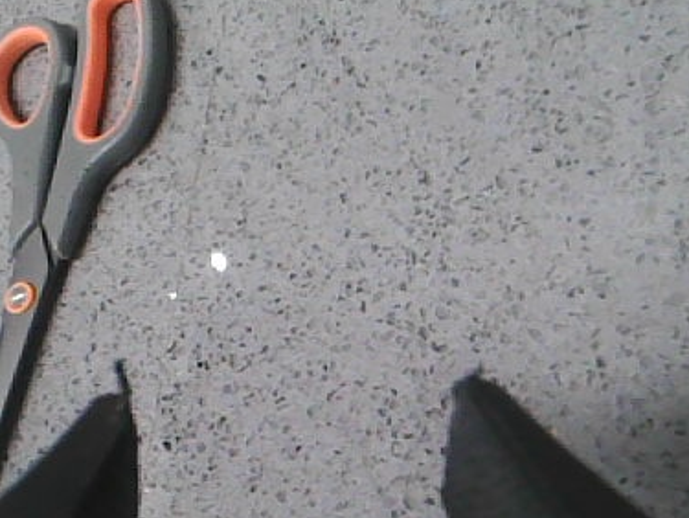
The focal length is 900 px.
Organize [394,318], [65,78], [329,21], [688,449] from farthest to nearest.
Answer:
[65,78] → [329,21] → [394,318] → [688,449]

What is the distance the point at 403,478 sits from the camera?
0.766 ft

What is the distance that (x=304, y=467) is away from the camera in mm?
244

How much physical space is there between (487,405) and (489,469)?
0.010 meters

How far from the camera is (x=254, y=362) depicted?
0.259 meters

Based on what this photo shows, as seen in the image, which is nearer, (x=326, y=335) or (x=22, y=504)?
(x=22, y=504)

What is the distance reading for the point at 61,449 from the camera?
3.80 inches

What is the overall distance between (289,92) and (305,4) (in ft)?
0.109

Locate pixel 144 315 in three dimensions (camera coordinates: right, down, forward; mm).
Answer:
(-62, 17, 279)

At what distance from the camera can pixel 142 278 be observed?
11.16 inches

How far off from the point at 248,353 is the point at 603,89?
0.405 feet

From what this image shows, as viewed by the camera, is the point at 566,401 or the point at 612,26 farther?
the point at 612,26

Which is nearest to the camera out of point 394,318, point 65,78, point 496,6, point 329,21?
point 394,318

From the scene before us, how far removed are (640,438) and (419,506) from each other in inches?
2.18

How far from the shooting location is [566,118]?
24.9cm

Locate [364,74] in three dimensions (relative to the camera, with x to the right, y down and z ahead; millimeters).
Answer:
(6, -57, 278)

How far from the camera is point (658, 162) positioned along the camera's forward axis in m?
0.235

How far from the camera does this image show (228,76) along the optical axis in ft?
0.978

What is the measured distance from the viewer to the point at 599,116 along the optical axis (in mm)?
245

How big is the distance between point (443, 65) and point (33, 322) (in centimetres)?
15.2

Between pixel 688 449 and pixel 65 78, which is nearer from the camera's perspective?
pixel 688 449

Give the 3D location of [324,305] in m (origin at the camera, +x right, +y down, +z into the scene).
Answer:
(-0.006, 0.013, 0.257)
